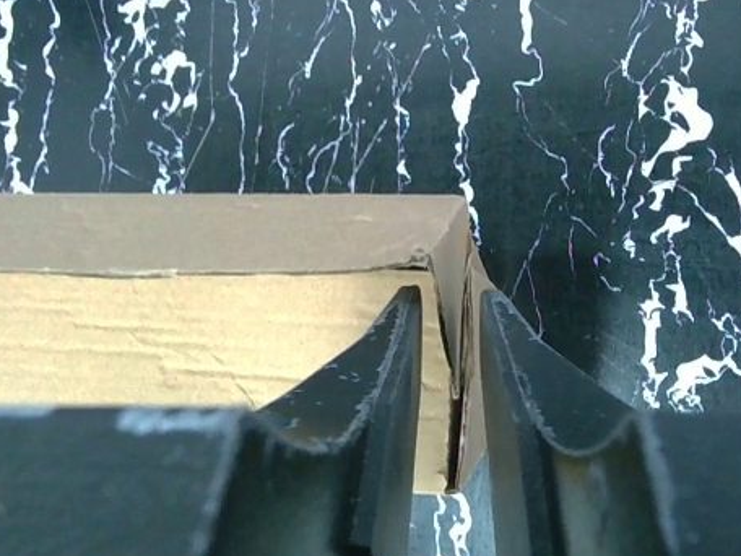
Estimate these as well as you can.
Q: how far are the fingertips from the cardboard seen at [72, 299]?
114 millimeters
